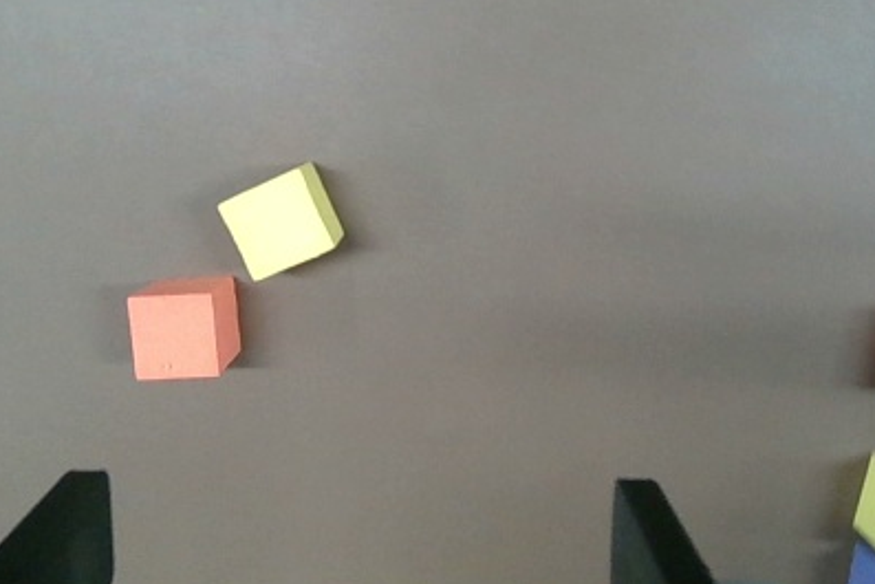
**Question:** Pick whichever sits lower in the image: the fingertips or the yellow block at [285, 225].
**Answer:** In the image, the fingertips appear lower than the yellow block at [285, 225].

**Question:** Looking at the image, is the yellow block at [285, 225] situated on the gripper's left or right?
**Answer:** The yellow block at [285, 225]? left.

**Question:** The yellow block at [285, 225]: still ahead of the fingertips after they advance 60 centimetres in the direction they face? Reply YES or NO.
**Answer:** NO

